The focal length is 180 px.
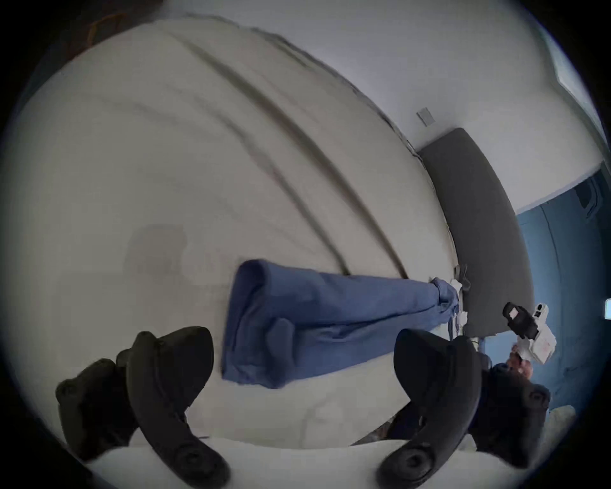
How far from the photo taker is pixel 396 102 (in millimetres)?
895

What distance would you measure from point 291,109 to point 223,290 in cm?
33.9

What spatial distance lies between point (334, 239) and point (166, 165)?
0.707ft

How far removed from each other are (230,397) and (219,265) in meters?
0.114

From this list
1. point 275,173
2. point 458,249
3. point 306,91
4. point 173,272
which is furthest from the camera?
point 458,249

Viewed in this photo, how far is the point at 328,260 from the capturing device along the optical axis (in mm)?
217

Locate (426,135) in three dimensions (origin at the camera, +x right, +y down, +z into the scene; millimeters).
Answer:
(1000, -914, 1097)

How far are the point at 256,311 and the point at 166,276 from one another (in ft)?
0.255

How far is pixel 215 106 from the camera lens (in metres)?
0.184

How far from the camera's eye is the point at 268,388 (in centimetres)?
12.7

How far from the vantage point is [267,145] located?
216 millimetres

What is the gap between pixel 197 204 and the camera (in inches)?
5.61

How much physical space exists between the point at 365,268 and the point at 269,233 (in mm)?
155

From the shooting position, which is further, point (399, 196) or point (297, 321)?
point (399, 196)

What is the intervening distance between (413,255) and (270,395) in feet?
1.411

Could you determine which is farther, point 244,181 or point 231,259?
point 244,181

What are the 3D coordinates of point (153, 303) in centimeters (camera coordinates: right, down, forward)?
(-11.3, 4.3, 9.8)

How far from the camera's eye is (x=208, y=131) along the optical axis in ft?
0.553

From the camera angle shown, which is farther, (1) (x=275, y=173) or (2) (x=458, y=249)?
(2) (x=458, y=249)

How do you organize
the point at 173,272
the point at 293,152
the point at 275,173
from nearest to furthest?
the point at 173,272, the point at 275,173, the point at 293,152

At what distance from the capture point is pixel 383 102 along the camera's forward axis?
36.31 inches

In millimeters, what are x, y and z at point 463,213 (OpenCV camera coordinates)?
(1033, -209, 882)

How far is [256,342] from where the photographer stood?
0.439ft
